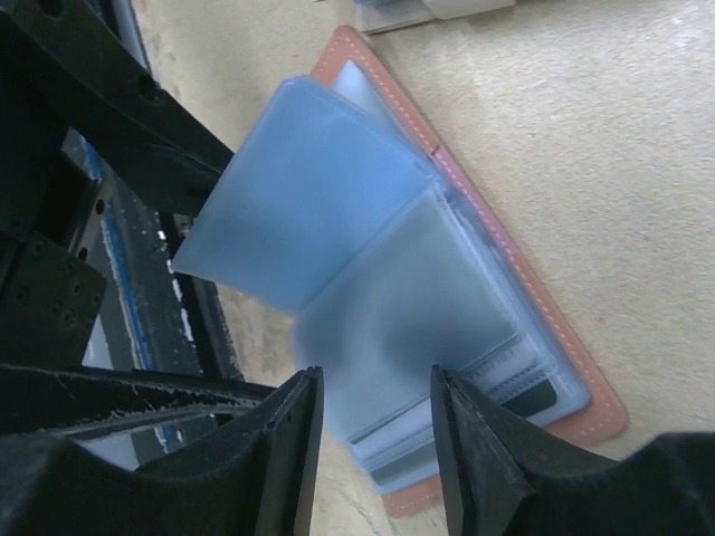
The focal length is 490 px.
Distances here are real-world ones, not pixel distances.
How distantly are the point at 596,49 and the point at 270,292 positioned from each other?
13.6cm

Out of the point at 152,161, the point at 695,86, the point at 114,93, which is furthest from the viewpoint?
the point at 152,161

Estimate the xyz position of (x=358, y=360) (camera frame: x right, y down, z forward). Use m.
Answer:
(0.000, 0.033, 0.176)

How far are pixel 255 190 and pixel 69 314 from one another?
76 mm

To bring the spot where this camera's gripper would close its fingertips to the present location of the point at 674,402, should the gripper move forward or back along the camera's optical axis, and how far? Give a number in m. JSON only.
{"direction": "back", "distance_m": 0.022}

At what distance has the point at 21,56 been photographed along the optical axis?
124 millimetres

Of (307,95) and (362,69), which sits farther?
(362,69)

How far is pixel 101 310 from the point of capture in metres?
0.36

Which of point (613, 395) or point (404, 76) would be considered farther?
point (404, 76)

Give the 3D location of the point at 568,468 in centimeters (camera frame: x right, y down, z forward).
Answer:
(3.0, 2.8, 6.7)

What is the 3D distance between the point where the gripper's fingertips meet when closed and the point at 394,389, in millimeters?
22

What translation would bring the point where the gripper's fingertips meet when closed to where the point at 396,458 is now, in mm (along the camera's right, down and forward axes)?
(8, 30, 26)

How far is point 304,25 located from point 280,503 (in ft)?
0.59

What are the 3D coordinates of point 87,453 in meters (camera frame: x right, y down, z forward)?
(-0.023, 0.016, 0.042)

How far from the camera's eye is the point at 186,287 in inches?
11.47

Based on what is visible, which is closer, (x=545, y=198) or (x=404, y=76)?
(x=545, y=198)

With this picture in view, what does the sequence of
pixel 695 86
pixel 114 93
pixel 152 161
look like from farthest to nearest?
pixel 152 161 → pixel 114 93 → pixel 695 86

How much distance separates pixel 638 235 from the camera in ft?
0.41

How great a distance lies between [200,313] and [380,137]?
0.18m

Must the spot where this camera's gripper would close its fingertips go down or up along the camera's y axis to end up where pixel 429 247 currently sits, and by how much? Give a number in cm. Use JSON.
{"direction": "up", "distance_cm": 4.4}

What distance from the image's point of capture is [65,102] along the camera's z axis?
5.42 inches

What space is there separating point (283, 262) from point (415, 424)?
0.245 ft

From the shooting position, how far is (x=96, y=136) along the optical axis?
0.15 meters

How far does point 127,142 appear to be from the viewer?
0.15 meters

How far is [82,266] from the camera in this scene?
0.17 m

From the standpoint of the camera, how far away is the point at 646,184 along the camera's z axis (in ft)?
0.40

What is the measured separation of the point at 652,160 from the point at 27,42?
0.16 meters
